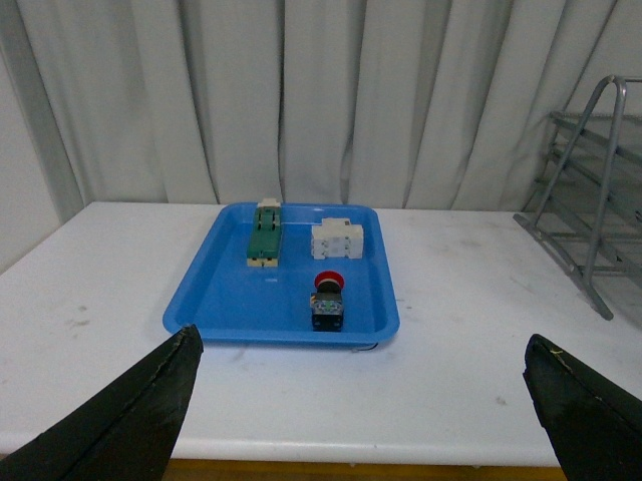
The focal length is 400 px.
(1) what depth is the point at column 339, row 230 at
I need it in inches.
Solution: About 23.3 inches
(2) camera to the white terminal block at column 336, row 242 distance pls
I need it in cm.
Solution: About 58.2 centimetres
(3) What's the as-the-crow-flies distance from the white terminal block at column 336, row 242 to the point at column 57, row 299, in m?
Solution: About 0.375 metres
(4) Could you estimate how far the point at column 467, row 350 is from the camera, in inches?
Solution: About 17.5 inches
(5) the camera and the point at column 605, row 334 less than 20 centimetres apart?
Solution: Nope
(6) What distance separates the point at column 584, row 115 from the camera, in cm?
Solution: About 54.2 centimetres
